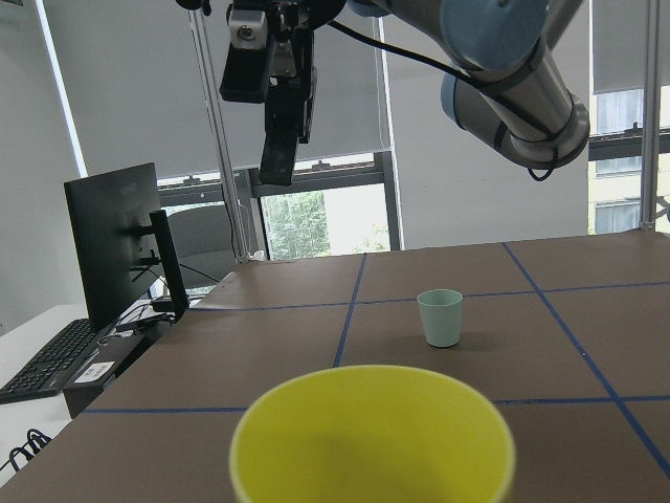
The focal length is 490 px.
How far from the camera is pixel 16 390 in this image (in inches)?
42.03

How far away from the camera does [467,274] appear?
1.186 meters

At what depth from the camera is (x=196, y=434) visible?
0.689m

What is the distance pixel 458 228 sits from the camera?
2.636 metres

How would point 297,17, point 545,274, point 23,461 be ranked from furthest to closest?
point 545,274 > point 23,461 > point 297,17

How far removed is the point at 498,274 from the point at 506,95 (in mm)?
789

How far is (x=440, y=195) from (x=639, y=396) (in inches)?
79.38

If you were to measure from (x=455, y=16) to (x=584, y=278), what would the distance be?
884 mm

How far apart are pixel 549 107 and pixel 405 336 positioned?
0.539 m

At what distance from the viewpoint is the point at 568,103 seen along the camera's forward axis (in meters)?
0.473

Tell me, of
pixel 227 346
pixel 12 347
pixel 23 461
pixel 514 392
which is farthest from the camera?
pixel 12 347

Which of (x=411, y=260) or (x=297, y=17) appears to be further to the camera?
(x=411, y=260)

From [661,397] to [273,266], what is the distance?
1011mm

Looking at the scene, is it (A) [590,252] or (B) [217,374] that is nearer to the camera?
(B) [217,374]

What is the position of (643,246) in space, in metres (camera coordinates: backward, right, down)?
(-1.229, 0.782, -0.017)

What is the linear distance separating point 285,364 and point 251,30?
686 millimetres

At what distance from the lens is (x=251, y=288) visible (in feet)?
4.155

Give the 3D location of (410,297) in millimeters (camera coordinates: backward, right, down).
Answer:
(-1086, 169, 97)

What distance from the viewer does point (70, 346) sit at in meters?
1.269

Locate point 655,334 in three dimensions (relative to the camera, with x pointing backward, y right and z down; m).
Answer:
(-0.803, 0.532, 0.135)

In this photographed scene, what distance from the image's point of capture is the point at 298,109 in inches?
13.23

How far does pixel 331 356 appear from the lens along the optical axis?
86.1cm
